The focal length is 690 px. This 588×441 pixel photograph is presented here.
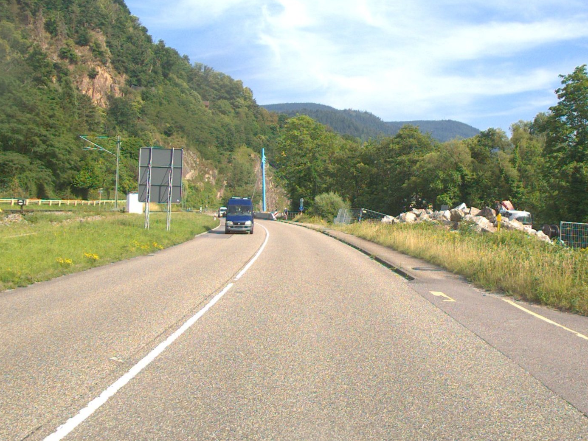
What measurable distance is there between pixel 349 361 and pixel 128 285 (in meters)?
8.73

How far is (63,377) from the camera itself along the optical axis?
6737 millimetres

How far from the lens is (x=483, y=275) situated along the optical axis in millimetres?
15463

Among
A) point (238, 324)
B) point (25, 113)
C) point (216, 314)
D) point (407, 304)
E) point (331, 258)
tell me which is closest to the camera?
point (238, 324)

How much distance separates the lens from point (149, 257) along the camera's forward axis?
79.6 feet

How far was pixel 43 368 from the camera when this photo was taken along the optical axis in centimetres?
704

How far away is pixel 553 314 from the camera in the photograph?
11.4 metres

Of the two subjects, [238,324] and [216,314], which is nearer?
[238,324]

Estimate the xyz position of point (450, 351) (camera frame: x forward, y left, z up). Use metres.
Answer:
(7.81, -1.80, -1.44)

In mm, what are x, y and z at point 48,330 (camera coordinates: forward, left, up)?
(9342, 3252, -1399)

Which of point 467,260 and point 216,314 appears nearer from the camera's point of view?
point 216,314

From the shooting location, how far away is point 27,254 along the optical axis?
62.5 feet

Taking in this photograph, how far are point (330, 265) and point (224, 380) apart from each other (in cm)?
1465

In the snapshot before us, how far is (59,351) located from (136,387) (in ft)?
7.19

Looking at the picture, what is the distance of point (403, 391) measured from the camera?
19.7ft

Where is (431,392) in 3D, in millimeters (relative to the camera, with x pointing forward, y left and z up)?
(6028, -1215, -1451)

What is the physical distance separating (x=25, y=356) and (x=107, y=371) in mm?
1252

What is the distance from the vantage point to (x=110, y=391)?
6055 mm

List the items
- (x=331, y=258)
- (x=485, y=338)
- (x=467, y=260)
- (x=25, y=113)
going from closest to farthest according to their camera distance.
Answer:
(x=485, y=338) < (x=467, y=260) < (x=331, y=258) < (x=25, y=113)

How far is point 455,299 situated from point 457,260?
5.75 meters

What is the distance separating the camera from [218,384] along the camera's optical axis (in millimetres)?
6373

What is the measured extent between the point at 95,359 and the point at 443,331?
4372mm

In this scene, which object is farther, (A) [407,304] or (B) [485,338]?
(A) [407,304]
